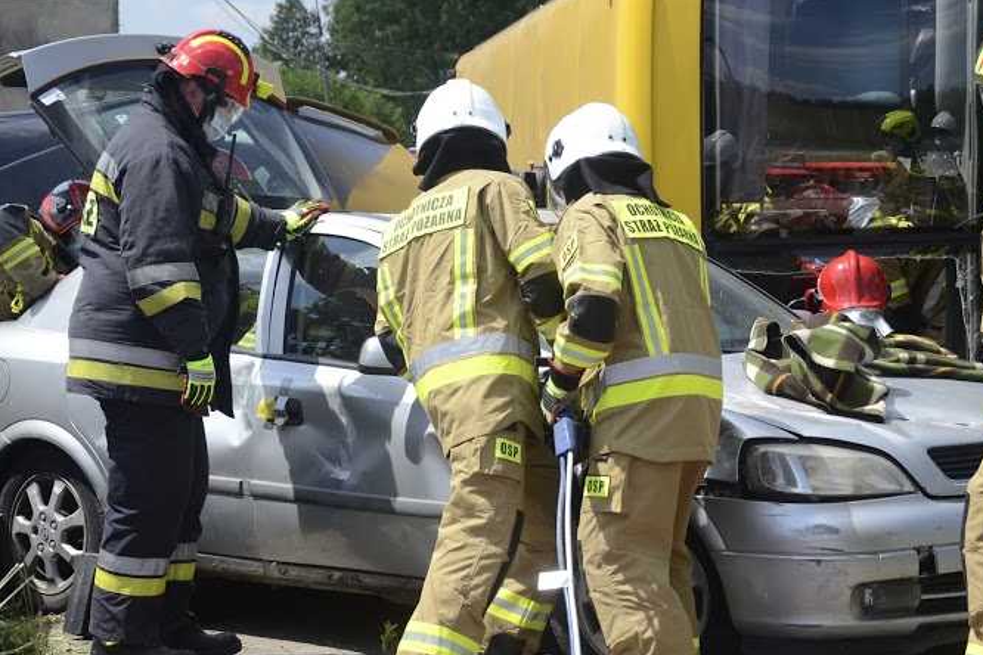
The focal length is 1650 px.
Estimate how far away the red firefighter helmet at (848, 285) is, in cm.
675.8
